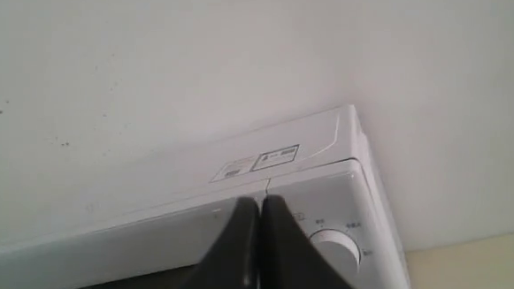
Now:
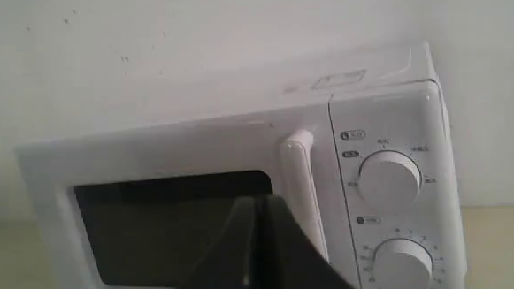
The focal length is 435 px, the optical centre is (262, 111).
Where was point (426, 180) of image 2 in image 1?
[364, 253]
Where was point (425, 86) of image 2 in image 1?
[349, 165]
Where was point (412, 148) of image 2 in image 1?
[347, 225]
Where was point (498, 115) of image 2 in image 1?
[427, 161]
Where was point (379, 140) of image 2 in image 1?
[317, 221]
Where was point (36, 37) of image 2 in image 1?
out of view
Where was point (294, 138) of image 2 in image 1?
hidden
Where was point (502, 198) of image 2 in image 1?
[444, 237]
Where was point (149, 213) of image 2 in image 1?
out of view
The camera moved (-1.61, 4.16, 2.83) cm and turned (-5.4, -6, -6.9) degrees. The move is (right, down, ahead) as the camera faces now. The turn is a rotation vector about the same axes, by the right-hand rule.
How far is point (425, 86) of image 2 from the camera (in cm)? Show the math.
Match in image 1: (349, 165)
Lens distortion: small
Without the rotation = (349, 165) rotated by (5.4, 6, 6.9) degrees = (392, 138)
Parallax in y = 138 - 86 = 52 px
Pixels from centre = 138 - 111 = 27 px
Depth = (focal length × move down - pixels from centre × move ahead) / parallax = (435 × 4.16 - 27 × 2.83) / 52 = (1809.6 - 76.41) / 52 = 1733.19 / 52 = 33.3 cm
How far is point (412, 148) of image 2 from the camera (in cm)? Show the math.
Match in image 1: (347, 225)
Lens distortion: small
Without the rotation = (347, 225) rotated by (5.4, 6, 6.9) degrees = (381, 196)
Parallax in y = 196 - 148 = 48 px
Pixels from centre = 196 - 111 = 85 px
Depth = (focal length × move down - pixels from centre × move ahead) / parallax = (435 × 4.16 - 85 × 2.83) / 48 = (1809.6 - 240.55) / 48 = 1569.05 / 48 = 32.7 cm
